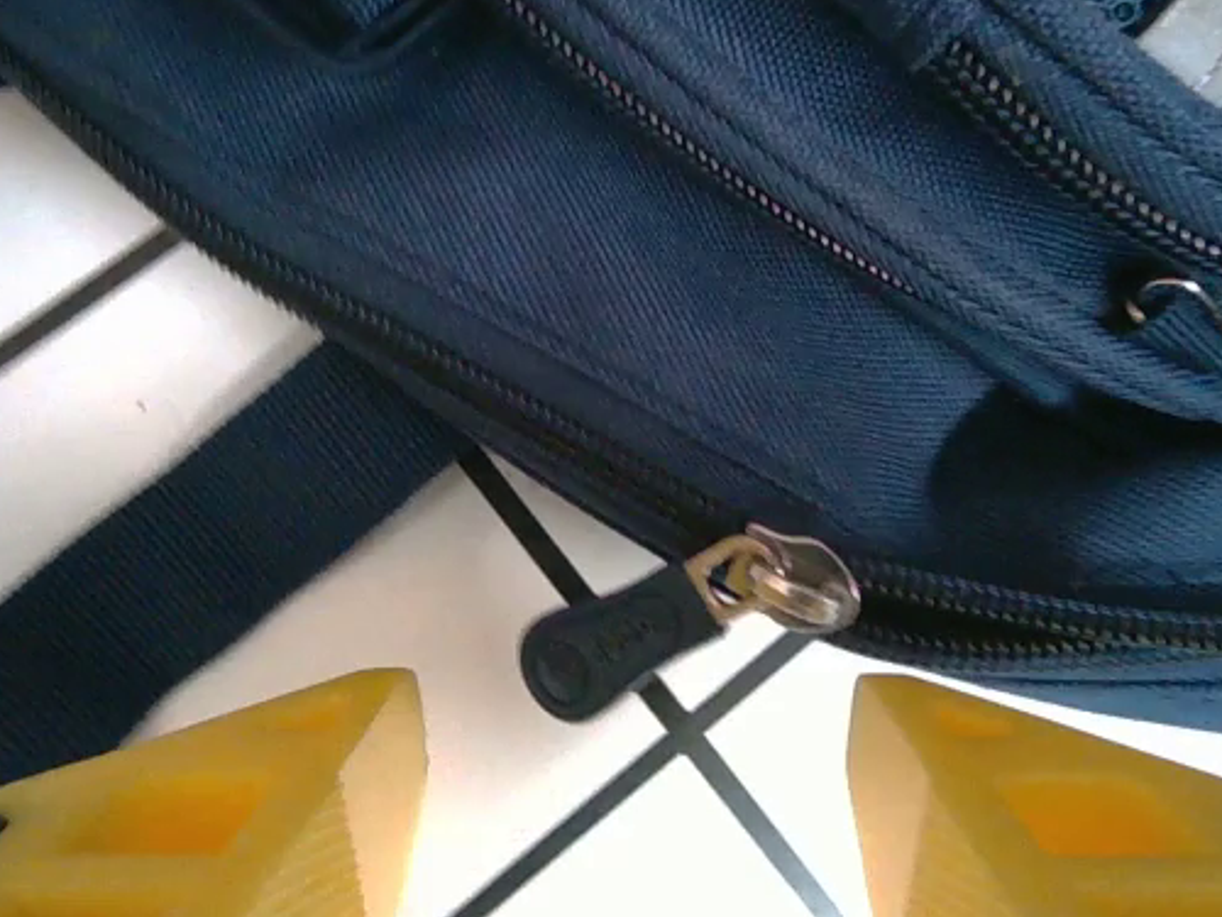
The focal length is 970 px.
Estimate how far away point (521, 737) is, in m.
0.133
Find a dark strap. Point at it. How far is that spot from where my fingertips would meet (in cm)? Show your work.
Where the fingertips would meet: at (638, 717), depth ~ 9.4 cm
Dark strap: at (116, 605), depth ~ 12.3 cm
Ahead = object depth - fingertip depth = 12.3 - 9.4 = 2.9 cm
Right of the fingertips ~ -6.6 cm
Down from the fingertips ~ -0.3 cm
Straight-line distance = sqrt(ahead**2 + right**2 + down**2) = sqrt(2.9**2 + (-6.6)**2 + (-0.3)**2) = 7.2 cm
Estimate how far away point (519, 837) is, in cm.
13.2
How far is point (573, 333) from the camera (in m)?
0.104
